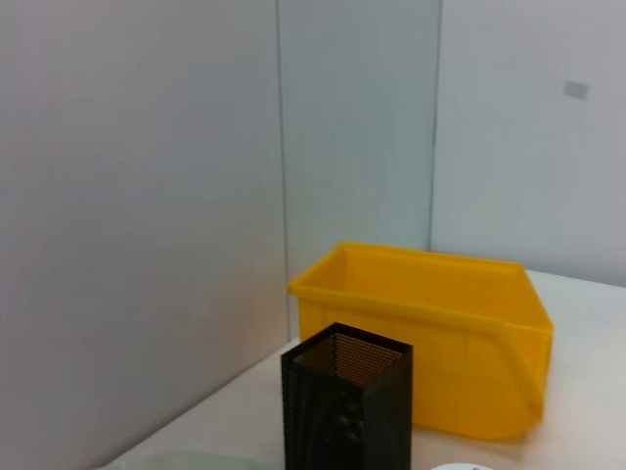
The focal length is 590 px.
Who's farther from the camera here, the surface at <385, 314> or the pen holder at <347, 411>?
surface at <385, 314>
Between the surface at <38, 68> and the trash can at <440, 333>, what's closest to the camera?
surface at <38, 68>
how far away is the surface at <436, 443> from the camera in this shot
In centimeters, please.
51
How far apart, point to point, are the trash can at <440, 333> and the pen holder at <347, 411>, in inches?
5
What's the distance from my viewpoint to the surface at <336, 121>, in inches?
28
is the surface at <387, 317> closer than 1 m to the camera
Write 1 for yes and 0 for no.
1
